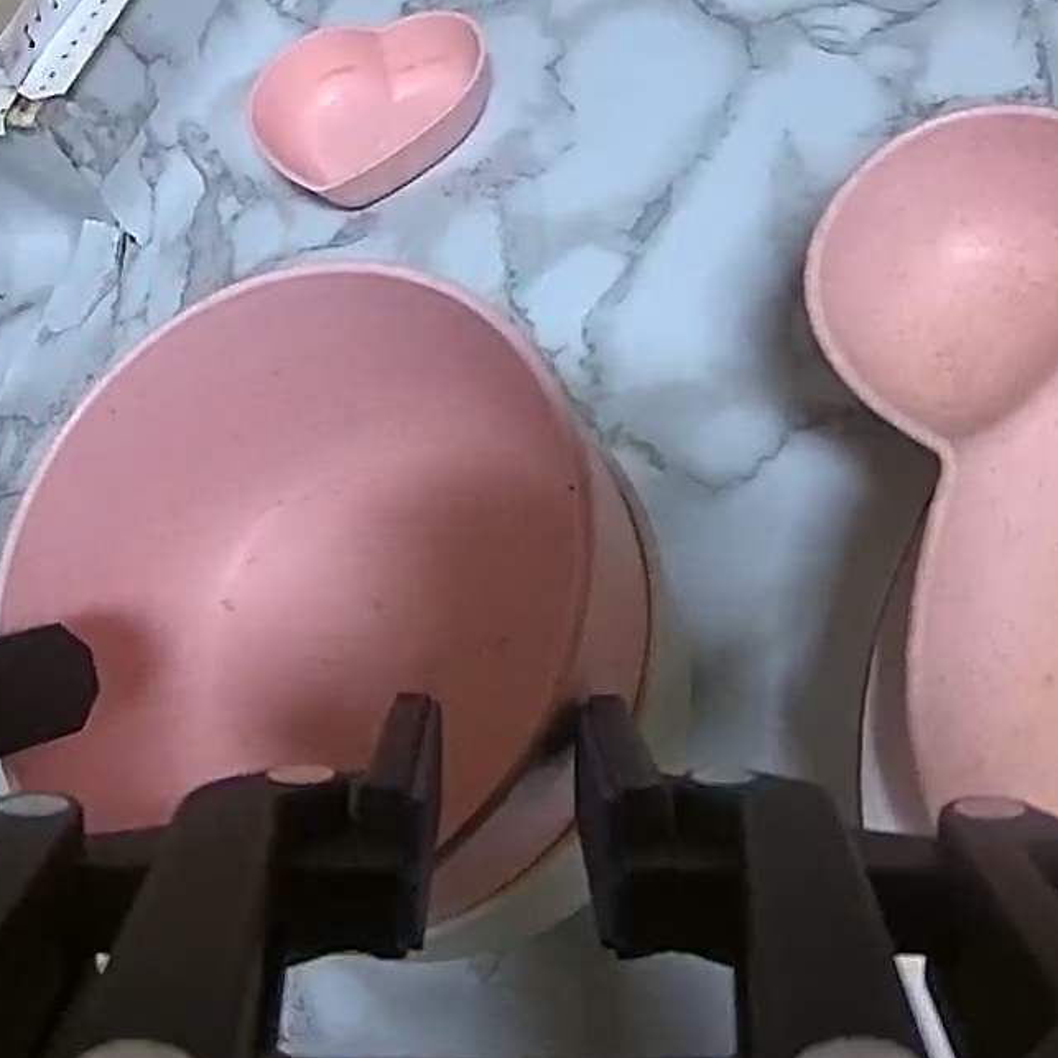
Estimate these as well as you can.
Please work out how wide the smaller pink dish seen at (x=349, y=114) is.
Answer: 3 inches.
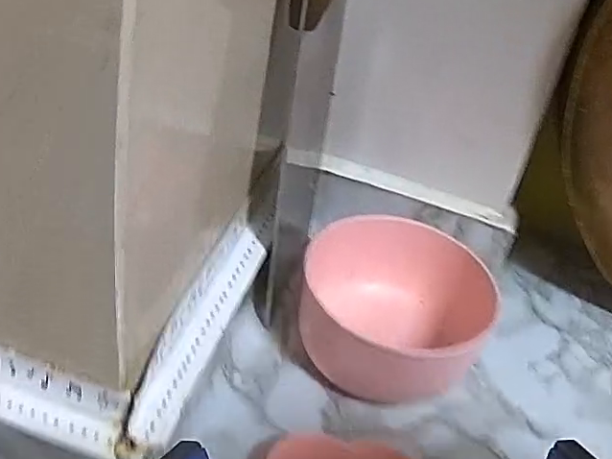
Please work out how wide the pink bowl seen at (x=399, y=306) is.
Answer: 4 inches.
